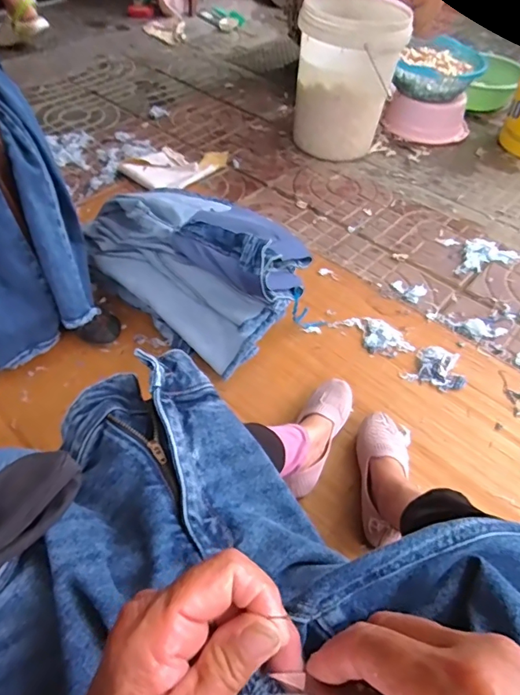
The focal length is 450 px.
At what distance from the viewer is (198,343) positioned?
2.953 feet

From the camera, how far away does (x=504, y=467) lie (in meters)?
0.787

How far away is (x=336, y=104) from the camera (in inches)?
55.76

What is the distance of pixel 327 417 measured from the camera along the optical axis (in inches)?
29.90

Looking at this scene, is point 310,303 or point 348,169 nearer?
point 310,303

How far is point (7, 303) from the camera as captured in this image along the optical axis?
84.2 centimetres

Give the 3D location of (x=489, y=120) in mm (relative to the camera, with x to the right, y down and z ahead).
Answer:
(918, -906, 1833)

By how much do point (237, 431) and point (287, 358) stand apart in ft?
1.870

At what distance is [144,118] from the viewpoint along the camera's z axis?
5.895 feet

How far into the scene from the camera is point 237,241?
85.3cm

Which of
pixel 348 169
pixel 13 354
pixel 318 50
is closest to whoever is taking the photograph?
pixel 13 354

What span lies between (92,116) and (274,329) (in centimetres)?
144.0

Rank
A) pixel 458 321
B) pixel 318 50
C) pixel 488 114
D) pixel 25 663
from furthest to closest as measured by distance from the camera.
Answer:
pixel 488 114
pixel 318 50
pixel 458 321
pixel 25 663

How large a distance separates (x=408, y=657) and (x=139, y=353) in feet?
0.905

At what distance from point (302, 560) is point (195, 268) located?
0.677 m

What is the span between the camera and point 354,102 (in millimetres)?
1410

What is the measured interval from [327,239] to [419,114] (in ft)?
2.713

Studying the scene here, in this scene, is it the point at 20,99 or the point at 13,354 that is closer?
the point at 20,99

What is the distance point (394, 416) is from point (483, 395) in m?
0.195

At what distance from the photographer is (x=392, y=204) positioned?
1370mm

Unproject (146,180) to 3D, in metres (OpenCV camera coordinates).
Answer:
(-0.357, -0.521, 1.431)

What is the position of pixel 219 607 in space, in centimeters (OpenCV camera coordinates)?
(-1.6, 10.2, 17.6)

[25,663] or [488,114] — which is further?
[488,114]
